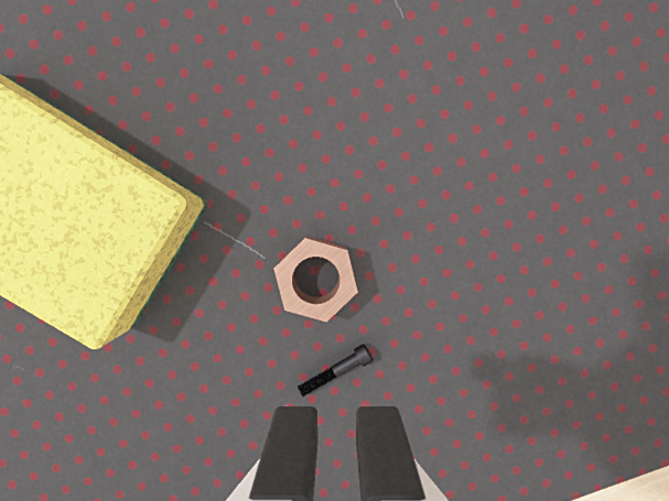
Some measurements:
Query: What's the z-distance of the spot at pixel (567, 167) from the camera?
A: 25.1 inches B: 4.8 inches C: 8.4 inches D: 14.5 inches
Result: C
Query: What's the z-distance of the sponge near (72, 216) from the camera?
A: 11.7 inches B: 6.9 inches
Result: B
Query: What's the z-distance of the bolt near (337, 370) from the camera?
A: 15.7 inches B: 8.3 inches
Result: B
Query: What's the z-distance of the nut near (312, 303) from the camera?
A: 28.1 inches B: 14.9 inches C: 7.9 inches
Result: C
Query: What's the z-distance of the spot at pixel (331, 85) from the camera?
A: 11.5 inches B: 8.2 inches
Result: B
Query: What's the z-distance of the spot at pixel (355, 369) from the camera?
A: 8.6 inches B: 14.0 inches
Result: A
